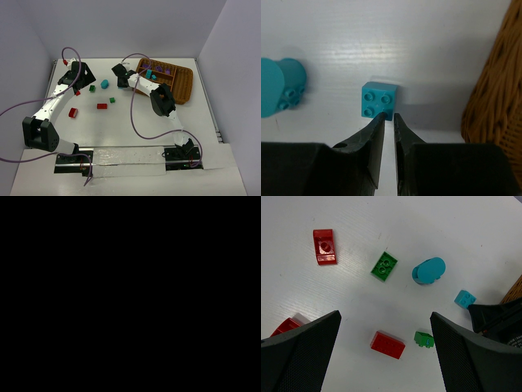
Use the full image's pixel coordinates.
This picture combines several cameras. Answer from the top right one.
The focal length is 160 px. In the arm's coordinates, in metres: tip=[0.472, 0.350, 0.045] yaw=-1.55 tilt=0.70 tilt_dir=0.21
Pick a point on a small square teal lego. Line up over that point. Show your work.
Small square teal lego: at (378, 102)
Where the gripper would land: (390, 114)
Gap right in the image ≈ -0.011 m
Gap up in the image ≈ 0.011 m
Image right, in the arm's axes = (cos(yaw), sin(yaw)) = (cos(-1.55), sin(-1.55)) = (0.021, -1.000)
Image up, in the arm's axes = (-sin(yaw), cos(yaw)) = (1.000, 0.021)
Move = gap right * image right + gap up * image up = -0.011 * (0.021, -1.000) + 0.011 * (1.000, 0.021) = (0.011, 0.011) m
Goal = tip + move = (0.472, 0.350) + (0.011, 0.011) = (0.483, 0.361) m
Length of the move = sqrt(0.011^2 + 0.011^2) = 0.016 m
Lined up already (within 0.02 m)? 0.016 < 0.02, so yes
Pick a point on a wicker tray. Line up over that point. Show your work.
Wicker tray: at (493, 94)
Where the gripper would land: (390, 114)
Gap right in the image ≈ 0.078 m
Gap up in the image ≈ 0.027 m
Image right, in the arm's axes = (cos(yaw), sin(yaw)) = (cos(-1.55), sin(-1.55)) = (0.021, -1.000)
Image up, in the arm's axes = (-sin(yaw), cos(yaw)) = (1.000, 0.021)
Move = gap right * image right + gap up * image up = 0.078 * (0.021, -1.000) + 0.027 * (1.000, 0.021) = (0.029, -0.077) m
Goal = tip + move = (0.472, 0.350) + (0.029, -0.077) = (0.501, 0.273) m
Length of the move = sqrt(0.029^2 + (-0.077)^2) = 0.082 m
Lined up already (within 0.02 m)? 0.082 >= 0.02, so no
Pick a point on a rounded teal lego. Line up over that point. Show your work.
Rounded teal lego: at (281, 90)
Where the gripper would land: (390, 114)
Gap right in the image ≈ -0.098 m
Gap up in the image ≈ 0.025 m
Image right, in the arm's axes = (cos(yaw), sin(yaw)) = (cos(-1.55), sin(-1.55)) = (0.021, -1.000)
Image up, in the arm's axes = (-sin(yaw), cos(yaw)) = (1.000, 0.021)
Move = gap right * image right + gap up * image up = -0.098 * (0.021, -1.000) + 0.025 * (1.000, 0.021) = (0.023, 0.099) m
Goal = tip + move = (0.472, 0.350) + (0.023, 0.099) = (0.495, 0.449) m
Length of the move = sqrt(0.023^2 + 0.099^2) = 0.102 m
Lined up already (within 0.02 m)? 0.102 >= 0.02, so no
